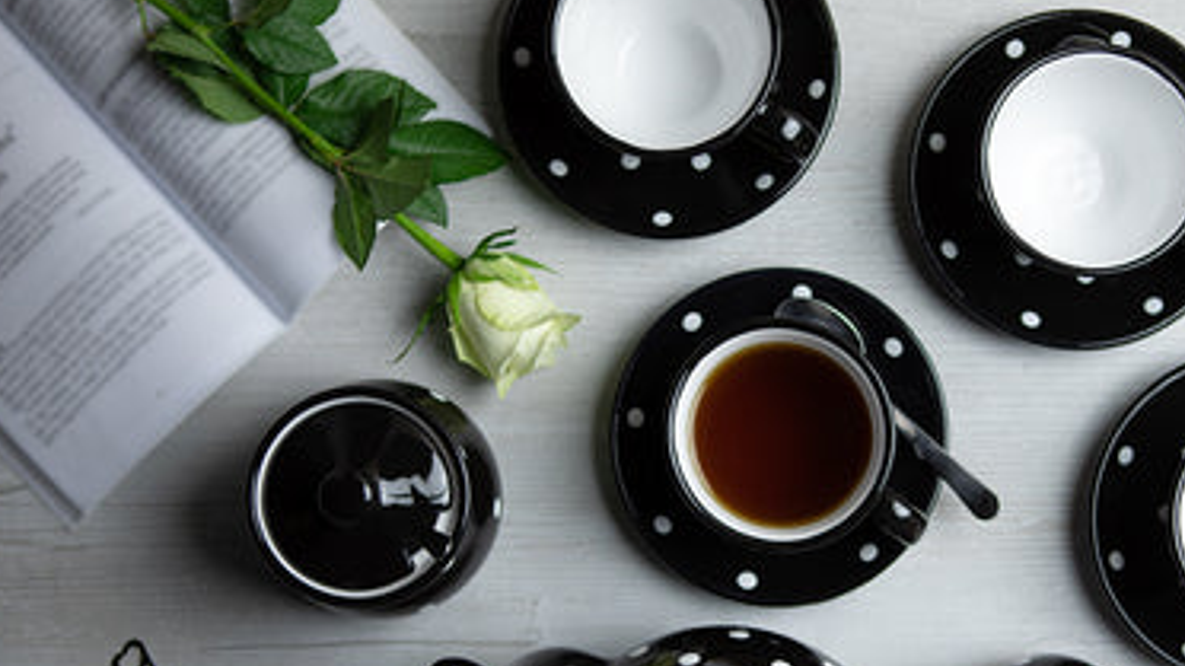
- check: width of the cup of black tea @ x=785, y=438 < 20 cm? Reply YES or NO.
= YES.
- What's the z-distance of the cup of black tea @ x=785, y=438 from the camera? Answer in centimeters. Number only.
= 77.6
